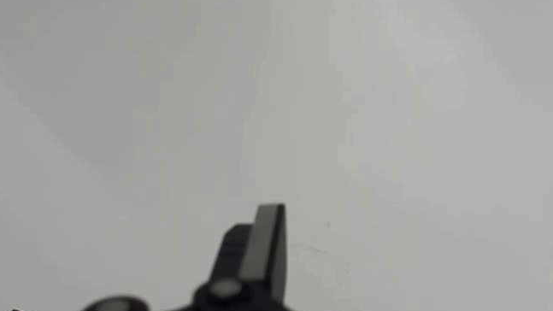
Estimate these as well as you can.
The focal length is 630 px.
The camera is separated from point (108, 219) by 50.5 centimeters.
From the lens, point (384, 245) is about 48.0 centimeters away.
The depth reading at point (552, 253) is 46.2 centimeters.
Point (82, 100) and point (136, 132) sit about 4.1 centimeters from each other.
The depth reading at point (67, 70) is 43.2 centimeters.
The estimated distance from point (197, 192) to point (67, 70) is 12.4 centimeters.
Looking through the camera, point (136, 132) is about 45.3 centimeters away.
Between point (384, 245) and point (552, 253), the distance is 12.9 centimeters.
